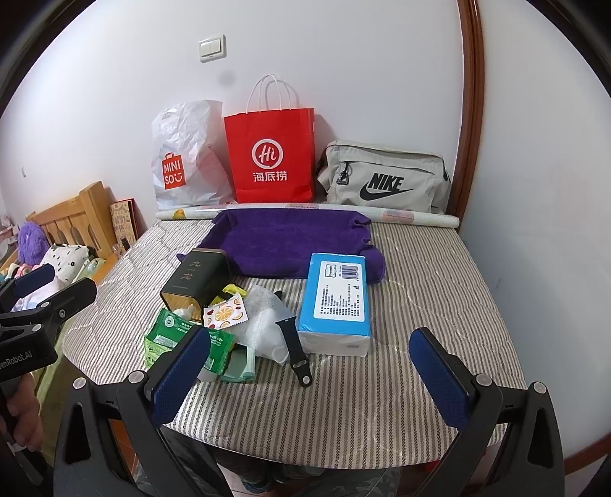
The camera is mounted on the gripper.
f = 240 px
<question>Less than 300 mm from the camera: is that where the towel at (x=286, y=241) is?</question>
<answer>no</answer>
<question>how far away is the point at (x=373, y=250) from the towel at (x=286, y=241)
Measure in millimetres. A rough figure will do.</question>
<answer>192 mm</answer>
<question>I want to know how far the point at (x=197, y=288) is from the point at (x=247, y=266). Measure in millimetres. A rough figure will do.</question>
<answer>113 mm</answer>
